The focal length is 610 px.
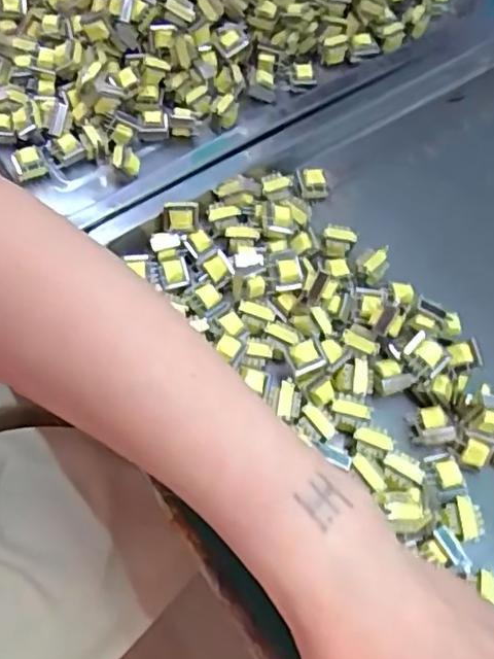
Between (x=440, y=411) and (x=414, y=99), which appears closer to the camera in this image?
(x=440, y=411)

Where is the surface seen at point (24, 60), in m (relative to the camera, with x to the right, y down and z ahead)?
(-0.150, -0.181, 0.383)

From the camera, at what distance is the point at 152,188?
1.161 feet

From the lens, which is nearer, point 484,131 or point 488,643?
point 488,643

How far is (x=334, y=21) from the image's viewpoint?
0.432 meters

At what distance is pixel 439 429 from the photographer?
325mm

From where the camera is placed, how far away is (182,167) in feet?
1.204

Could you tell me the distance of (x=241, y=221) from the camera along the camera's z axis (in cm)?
36.2

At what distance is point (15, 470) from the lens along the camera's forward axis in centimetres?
47.3

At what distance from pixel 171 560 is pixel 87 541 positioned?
0.062 metres

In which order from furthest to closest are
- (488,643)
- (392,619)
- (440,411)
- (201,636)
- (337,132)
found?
(201,636) → (337,132) → (440,411) → (488,643) → (392,619)

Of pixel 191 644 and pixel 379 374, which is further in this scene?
pixel 191 644

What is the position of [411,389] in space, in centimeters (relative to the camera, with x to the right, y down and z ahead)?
(8.3, 3.1, 33.8)

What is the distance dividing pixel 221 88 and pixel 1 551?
0.357 meters

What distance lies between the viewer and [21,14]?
0.394 meters

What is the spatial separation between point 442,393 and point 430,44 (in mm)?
251

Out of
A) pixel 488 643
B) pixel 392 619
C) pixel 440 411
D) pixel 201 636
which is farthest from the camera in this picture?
pixel 201 636

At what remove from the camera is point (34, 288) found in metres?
0.222

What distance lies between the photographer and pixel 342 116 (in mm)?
402

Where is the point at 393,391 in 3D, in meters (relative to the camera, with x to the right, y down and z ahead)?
(0.073, 0.032, 0.334)

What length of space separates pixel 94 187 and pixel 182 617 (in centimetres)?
68.3

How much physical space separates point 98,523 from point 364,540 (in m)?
0.284

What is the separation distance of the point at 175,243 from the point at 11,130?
5.28 inches
